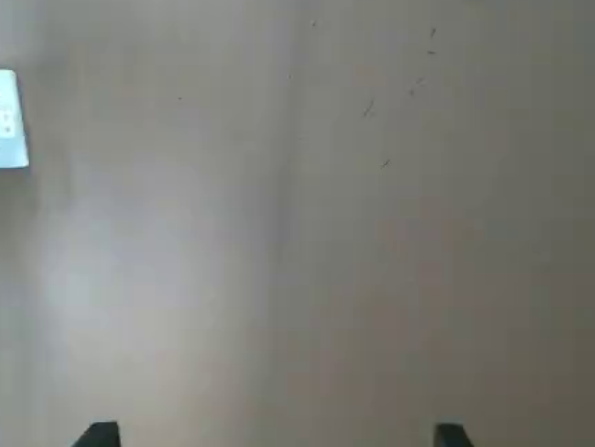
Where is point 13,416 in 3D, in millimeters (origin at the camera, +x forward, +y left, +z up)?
(648, 348, -236)

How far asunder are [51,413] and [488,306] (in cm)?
53.4

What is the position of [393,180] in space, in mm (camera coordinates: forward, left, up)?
(561, -102, 45)

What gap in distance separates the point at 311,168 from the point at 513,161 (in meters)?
0.210

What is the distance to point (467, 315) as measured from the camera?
586 mm

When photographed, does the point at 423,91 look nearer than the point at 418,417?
Yes

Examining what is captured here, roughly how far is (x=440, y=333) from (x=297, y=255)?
0.605 ft

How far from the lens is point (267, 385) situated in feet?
2.029

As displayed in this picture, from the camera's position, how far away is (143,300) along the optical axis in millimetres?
606

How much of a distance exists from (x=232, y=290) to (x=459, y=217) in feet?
0.855

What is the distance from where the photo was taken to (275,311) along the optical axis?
59.9 cm

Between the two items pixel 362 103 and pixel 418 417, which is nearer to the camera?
pixel 362 103

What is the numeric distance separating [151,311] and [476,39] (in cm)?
45.2

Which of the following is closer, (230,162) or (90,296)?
(230,162)

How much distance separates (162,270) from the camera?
0.597 meters

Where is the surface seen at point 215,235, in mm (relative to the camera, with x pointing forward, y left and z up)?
(585, 90, -14)

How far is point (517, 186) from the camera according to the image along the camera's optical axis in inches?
21.82

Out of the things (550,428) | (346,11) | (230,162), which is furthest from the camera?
(550,428)

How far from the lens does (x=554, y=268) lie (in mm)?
569

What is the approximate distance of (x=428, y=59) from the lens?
21.05 inches

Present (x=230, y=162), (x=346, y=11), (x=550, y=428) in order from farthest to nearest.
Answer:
(x=550, y=428) > (x=230, y=162) > (x=346, y=11)

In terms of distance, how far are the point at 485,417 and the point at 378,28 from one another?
0.451 metres

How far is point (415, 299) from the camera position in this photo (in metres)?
0.586
